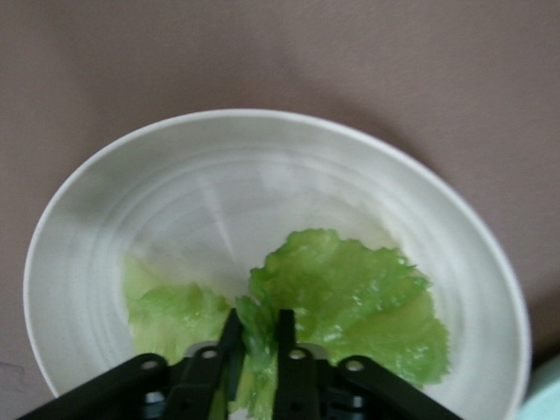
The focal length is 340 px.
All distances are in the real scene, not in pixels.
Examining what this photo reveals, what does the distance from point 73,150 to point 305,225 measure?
0.120m

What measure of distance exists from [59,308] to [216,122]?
0.422 ft

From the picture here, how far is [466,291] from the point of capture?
14.0cm

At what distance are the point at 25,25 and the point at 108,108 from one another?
48 mm

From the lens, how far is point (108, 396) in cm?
9.8

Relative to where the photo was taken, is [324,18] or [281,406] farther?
[324,18]

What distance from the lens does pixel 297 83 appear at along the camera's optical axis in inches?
5.56

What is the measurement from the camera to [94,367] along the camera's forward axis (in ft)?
0.609

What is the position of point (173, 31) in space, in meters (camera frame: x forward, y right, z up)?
(0.141, -0.046, 0.077)

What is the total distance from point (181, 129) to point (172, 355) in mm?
110

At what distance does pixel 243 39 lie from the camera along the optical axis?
0.454 ft

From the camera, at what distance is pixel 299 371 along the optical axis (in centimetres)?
10.9

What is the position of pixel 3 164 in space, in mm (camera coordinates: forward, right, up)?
(173, -144, 26)

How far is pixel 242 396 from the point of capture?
0.144 meters

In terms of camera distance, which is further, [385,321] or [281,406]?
[385,321]

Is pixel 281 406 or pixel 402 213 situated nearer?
pixel 281 406

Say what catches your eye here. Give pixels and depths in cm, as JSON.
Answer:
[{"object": "green lettuce", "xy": [350, 297], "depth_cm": 14.2}, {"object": "beige plate", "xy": [105, 166], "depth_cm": 13.4}]

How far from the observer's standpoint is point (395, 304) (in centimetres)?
14.2
